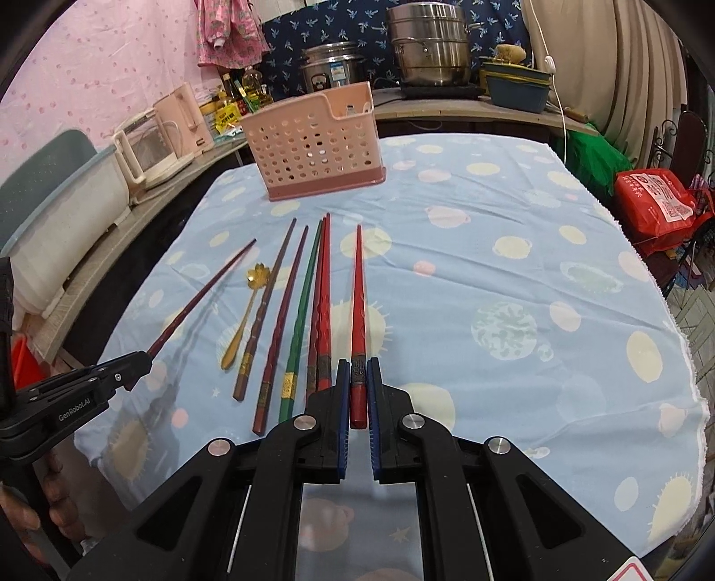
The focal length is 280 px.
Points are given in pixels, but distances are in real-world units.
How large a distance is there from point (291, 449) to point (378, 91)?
132.7 centimetres

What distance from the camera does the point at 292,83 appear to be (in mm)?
1026

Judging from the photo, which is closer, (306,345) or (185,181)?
(306,345)

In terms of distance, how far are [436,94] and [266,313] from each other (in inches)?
34.57

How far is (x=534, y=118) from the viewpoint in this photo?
1.689ft

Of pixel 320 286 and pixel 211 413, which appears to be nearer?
pixel 211 413

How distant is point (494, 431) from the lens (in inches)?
5.45

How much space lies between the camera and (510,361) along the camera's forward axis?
0.17 m

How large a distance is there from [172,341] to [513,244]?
0.36 m

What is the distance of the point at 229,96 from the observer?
77.4cm

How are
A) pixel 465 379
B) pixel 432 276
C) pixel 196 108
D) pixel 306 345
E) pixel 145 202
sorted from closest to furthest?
pixel 465 379 → pixel 306 345 → pixel 432 276 → pixel 145 202 → pixel 196 108

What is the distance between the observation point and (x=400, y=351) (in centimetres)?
19.0

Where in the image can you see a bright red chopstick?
(358, 304)

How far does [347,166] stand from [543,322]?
1.019 feet

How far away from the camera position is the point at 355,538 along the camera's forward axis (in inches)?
4.41

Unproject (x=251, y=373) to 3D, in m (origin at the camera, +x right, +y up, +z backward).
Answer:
(-0.084, -0.057, -0.200)

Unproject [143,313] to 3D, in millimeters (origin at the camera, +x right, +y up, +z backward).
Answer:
(-291, -17, -291)

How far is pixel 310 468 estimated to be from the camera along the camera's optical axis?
0.06 metres
